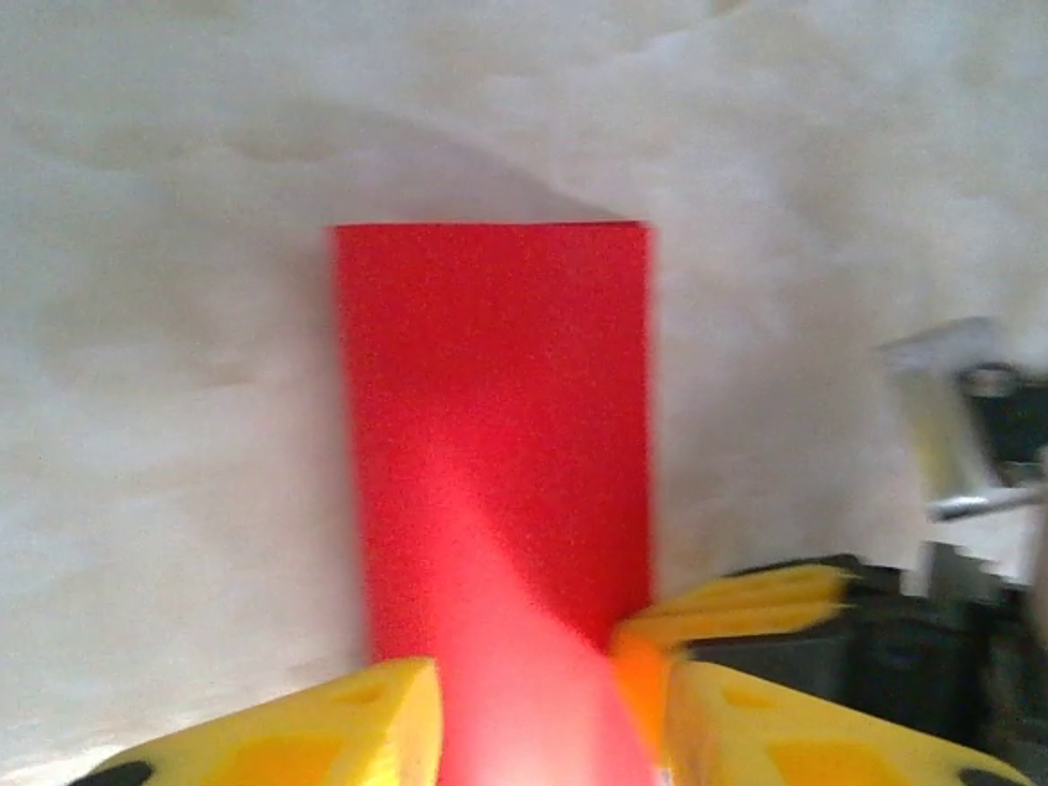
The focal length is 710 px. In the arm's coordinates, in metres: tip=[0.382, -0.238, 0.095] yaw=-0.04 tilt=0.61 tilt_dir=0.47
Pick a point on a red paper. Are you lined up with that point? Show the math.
Red paper: pixel (494, 340)
Going straight down, the gripper lands at: (371, 536)
Offset right in the picture: about 0.030 m
Offset up in the picture: about 0.044 m
Picture right, in the arm's axes = (cos(yaw), sin(yaw)) = (cos(-0.04), sin(-0.04)) = (0.999, -0.040)
Picture up, in the arm's axes = (-sin(yaw), cos(yaw)) = (0.040, 0.999)
Move = offset right * picture right + offset up * picture up = 0.030 * (0.999, -0.040) + 0.044 * (0.040, 0.999) = (0.032, 0.043) m
New position = tip + move = (0.382, -0.238) + (0.032, 0.043) = (0.414, -0.195) m
Length of the move = sqrt(0.032^2 + 0.043^2) = 0.054 m
Lined up (within 0.02 m)? 0.054 >= 0.02, so no
